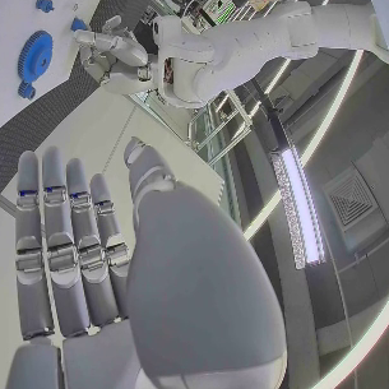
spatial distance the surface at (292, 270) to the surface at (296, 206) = 1886 mm
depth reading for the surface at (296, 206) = 614 mm
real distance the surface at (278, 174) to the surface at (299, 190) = 97 mm
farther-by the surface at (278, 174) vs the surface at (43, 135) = 353 mm
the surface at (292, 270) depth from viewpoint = 2076 mm
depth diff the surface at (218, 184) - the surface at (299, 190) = 1007 mm
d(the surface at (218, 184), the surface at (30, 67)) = 1554 mm
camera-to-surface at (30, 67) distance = 132 mm
